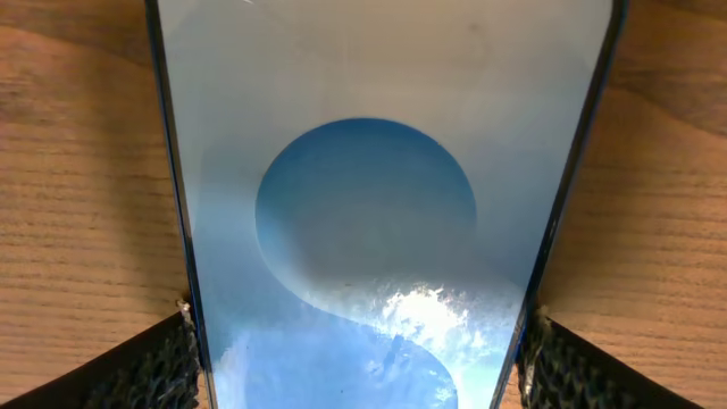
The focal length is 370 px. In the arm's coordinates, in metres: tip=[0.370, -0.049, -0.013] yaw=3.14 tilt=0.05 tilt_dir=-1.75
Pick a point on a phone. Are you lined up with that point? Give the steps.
Phone: at (377, 119)
Where the gripper would land: (362, 335)
Error right in the image ≈ 0.003 m
Error up in the image ≈ 0.056 m
Image right, in the arm's axes = (cos(yaw), sin(yaw)) = (cos(3.14), sin(3.14)) = (-1.000, 0.002)
Image up, in the arm's axes = (-sin(yaw), cos(yaw)) = (-0.002, -1.000)
Move = error right × image right + error up × image up = 0.003 × (-1.000, 0.002) + 0.056 × (-0.002, -1.000) = (-0.003, -0.056) m
Goal = tip + move = (0.370, -0.049) + (-0.003, -0.056) = (0.367, -0.105) m
Length of the move = √((-0.003)² + (-0.056)²) = 0.056 m
Lined up (within 0.02 m)? 0.056 ≥ 0.02, so no
